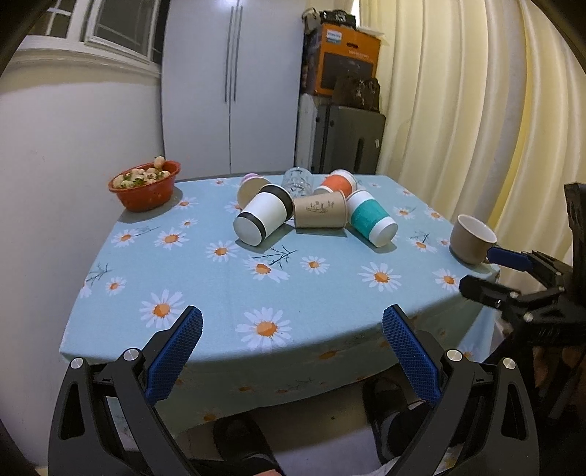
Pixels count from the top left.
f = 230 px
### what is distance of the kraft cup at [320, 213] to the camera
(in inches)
Around 14.8 inches.

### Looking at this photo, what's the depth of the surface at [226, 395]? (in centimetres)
Around 25.4 centimetres.

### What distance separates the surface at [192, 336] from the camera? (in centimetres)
Around 9.5 centimetres.

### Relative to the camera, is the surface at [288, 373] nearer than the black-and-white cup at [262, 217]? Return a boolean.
True

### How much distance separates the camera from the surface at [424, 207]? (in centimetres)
Around 55.0 centimetres.

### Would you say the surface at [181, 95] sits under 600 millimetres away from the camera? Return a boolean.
False

